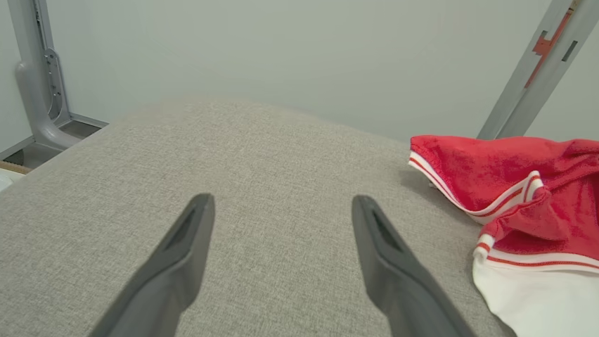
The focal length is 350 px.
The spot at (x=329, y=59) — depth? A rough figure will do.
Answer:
The spot at (x=329, y=59) lies at roughly 68cm from the camera.
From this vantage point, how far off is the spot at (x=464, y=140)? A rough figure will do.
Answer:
The depth of the spot at (x=464, y=140) is 33cm.
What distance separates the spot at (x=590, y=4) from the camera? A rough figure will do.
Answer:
Measured from the camera, the spot at (x=590, y=4) is 56cm away.
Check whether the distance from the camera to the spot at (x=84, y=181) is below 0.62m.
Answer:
yes
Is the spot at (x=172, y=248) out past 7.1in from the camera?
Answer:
no
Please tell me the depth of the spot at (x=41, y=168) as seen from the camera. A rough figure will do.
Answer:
From where the picture was taken, the spot at (x=41, y=168) is about 29cm away.
